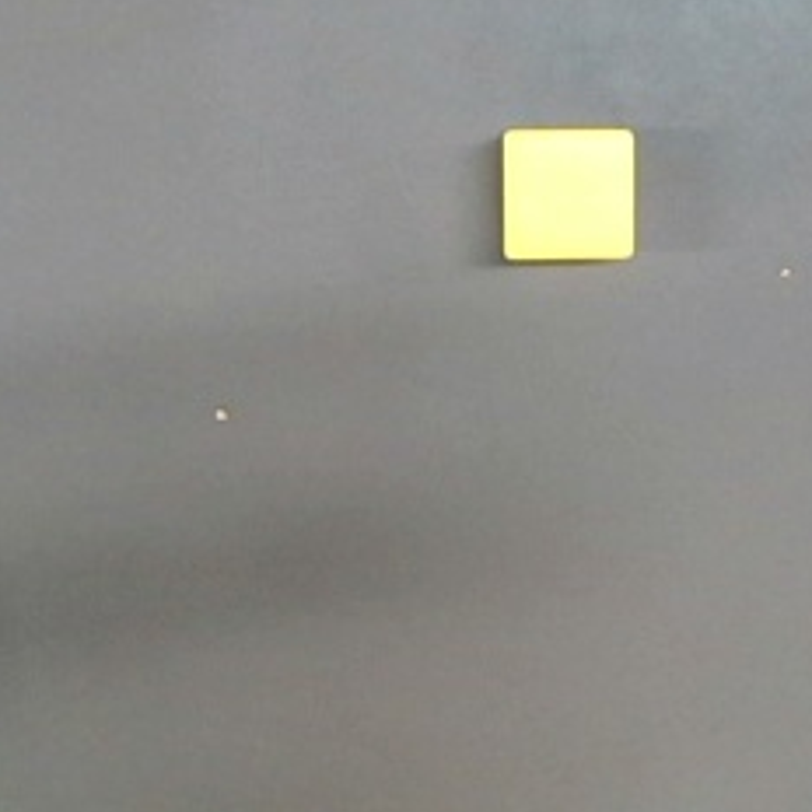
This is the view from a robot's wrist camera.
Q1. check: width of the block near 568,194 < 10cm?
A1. Yes.

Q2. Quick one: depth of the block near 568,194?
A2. 51.8cm.

